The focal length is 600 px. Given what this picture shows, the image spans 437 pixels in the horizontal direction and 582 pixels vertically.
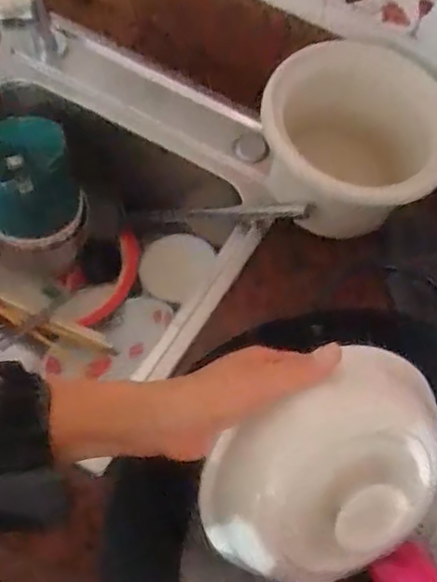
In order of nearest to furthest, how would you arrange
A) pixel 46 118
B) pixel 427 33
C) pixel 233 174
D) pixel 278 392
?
pixel 278 392 < pixel 427 33 < pixel 233 174 < pixel 46 118

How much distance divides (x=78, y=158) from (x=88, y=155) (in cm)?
1.3

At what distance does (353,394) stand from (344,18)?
1.420 ft

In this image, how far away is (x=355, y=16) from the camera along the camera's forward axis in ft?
2.132

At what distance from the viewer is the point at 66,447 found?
1.173 ft

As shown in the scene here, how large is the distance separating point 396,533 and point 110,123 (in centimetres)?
55.5

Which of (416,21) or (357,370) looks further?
(416,21)

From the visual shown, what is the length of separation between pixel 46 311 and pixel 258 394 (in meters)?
0.458

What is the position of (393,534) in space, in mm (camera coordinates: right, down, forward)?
(121, 169, 393)

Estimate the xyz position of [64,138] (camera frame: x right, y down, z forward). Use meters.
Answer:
(-0.183, -0.176, 0.748)

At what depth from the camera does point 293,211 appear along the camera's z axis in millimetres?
596

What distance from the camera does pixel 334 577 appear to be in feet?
1.336

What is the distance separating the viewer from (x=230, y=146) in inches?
27.68

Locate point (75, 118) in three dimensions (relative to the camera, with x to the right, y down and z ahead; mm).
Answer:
(-167, -196, 743)

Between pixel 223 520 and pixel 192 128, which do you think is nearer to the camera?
pixel 223 520

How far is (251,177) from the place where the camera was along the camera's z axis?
66.0 centimetres

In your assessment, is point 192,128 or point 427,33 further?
point 192,128

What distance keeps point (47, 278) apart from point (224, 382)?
0.486m

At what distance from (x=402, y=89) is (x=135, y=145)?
11.95 inches

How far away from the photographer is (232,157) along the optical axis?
682 mm

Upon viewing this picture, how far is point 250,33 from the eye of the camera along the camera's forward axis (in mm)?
748

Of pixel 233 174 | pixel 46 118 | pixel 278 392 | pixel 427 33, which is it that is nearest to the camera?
pixel 278 392

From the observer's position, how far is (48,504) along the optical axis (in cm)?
33.3
